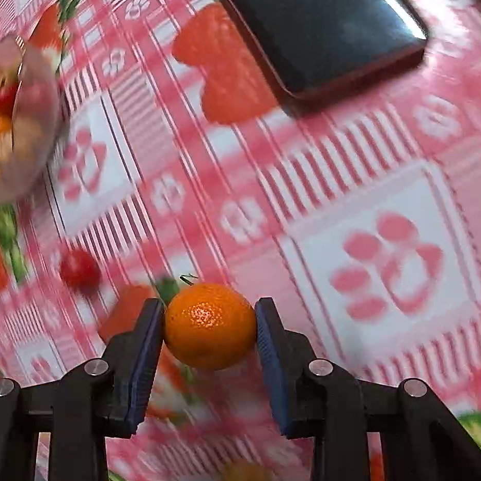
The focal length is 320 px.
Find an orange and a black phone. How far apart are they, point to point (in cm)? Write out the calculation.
Orange: at (210, 323), depth: about 10.4 cm
Black phone: at (324, 17), depth: about 11.3 cm
Offset in the image plane: about 13.5 cm
Depth offset = 11.3 - 10.4 = 0.9 cm
Distance = sqrt(offset in the image plane^2 + depth offset^2) = sqrt(13.5^2 + 0.9^2) = 13.5 cm
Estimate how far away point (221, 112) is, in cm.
14.7
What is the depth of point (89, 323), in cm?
18.9
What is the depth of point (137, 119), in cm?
16.8
